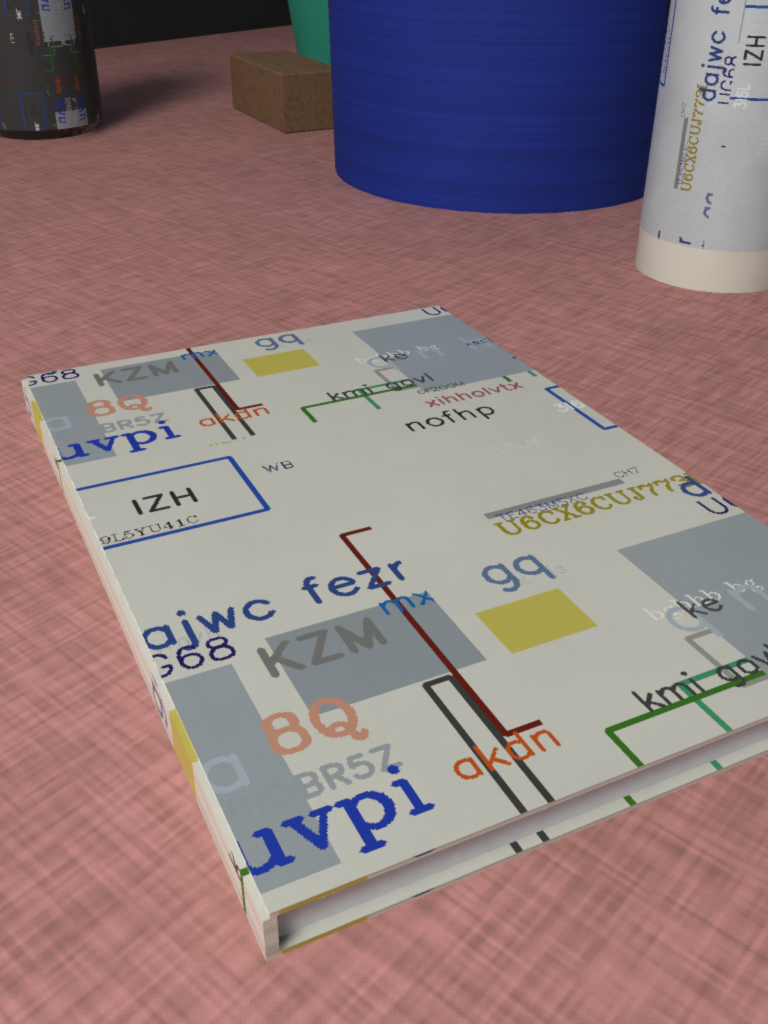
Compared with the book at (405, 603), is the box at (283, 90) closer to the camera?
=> Nope.
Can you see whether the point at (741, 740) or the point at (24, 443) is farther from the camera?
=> The point at (24, 443).
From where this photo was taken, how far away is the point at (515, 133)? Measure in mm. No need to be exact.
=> 431 mm.
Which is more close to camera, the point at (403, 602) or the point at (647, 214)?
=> The point at (403, 602).
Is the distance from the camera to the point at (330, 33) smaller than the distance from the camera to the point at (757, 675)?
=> Nope.
